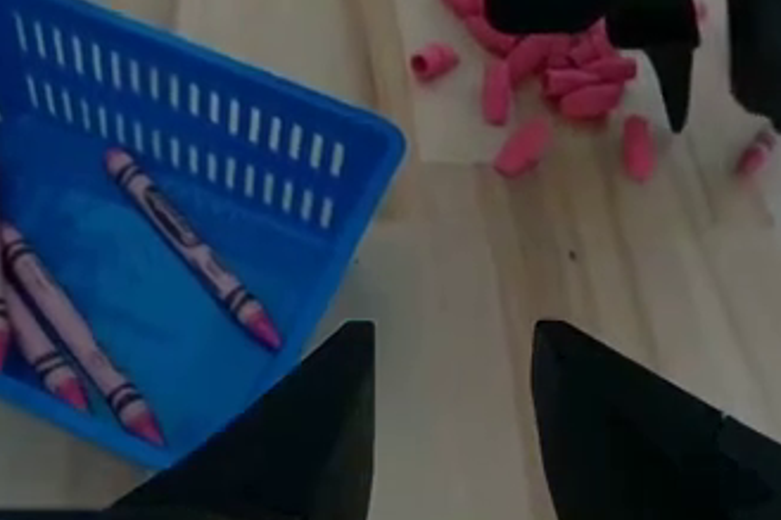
TCP delta to the red crayon seen at (122, 392) ... Left by 85 millimeters, down by 66 millimeters, forward by 90 millimeters.
horizontal and vertical gripper correction for the blue tray seen at (1, 55) ... Left by 138 millimeters, up by 17 millimeters.
the blue tray seen at (1, 55) along-axis distance ahead of gripper ... 160 millimeters.
